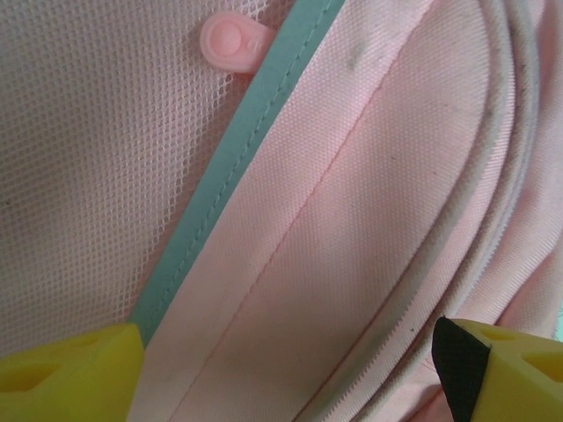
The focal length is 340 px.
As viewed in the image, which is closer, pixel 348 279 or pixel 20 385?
pixel 20 385

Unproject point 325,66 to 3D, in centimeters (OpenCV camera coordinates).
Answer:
(1.0, -3.6, 8.4)

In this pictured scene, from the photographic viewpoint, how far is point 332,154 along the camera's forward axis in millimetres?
92

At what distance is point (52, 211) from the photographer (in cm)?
9.7

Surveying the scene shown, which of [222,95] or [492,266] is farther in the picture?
[492,266]

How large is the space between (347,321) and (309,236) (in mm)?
30

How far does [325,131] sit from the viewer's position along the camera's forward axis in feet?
0.293

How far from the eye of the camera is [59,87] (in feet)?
0.294

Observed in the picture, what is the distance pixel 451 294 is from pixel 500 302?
0.026 metres

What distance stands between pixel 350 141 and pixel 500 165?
5.0 centimetres

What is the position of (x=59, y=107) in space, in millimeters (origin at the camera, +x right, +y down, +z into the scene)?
(-60, -28, 91)

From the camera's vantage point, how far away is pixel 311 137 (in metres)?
0.089

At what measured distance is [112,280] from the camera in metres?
0.103

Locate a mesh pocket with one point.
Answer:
[88, 176]

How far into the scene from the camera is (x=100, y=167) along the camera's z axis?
0.095 m

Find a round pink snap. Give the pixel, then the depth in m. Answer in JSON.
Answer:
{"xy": [230, 40], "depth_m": 0.084}

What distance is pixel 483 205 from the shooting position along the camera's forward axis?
0.105 meters

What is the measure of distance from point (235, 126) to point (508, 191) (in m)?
0.085
